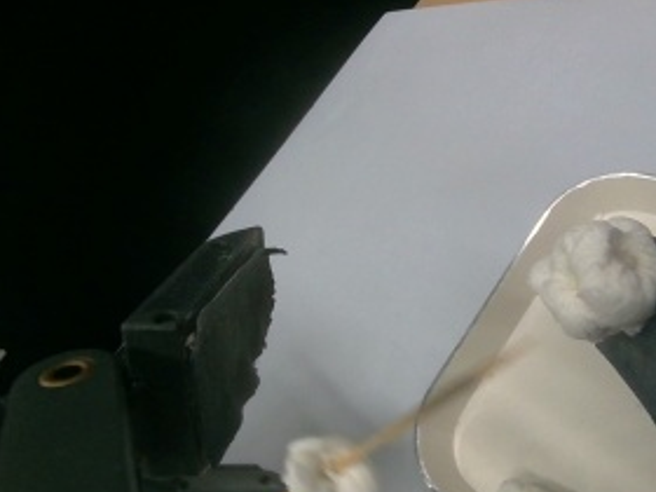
Q: Is point x=439, y=80 less than 20 cm out from the lens?
A: No.
Q: Depth estimate for point x=111, y=422, please.
A: 5.9 cm.
Q: So how far away from us is point x=216, y=127 in this picture?
A: 92.4 cm.
